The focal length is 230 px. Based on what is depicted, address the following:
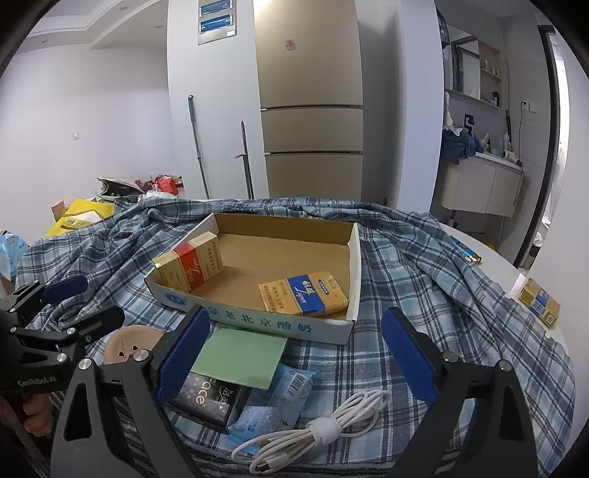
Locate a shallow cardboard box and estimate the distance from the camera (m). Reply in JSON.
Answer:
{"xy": [265, 324], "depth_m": 0.204}

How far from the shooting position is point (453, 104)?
42.47 inches

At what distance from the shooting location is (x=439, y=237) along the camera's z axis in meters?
0.283

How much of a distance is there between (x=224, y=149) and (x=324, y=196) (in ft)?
3.093

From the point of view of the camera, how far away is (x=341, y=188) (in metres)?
1.187

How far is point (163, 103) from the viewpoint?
243.7 cm

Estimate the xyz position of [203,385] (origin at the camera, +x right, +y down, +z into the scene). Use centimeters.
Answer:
(-7.4, 11.4, 14.8)

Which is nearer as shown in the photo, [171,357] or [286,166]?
[171,357]

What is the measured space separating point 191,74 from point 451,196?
2.094 metres

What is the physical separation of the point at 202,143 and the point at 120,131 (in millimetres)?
1653

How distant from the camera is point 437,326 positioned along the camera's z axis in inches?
7.78

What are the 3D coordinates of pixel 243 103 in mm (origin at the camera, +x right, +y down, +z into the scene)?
(-364, -1045, 1393)

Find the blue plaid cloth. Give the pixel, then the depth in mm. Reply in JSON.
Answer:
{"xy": [423, 279], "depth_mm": 260}

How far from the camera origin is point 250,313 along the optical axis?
0.198m

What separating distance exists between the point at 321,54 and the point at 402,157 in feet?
2.359

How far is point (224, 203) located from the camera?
468 mm

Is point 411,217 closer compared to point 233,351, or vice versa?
point 233,351

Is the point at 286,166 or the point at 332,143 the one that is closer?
the point at 332,143

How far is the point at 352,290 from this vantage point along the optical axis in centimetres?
23.7
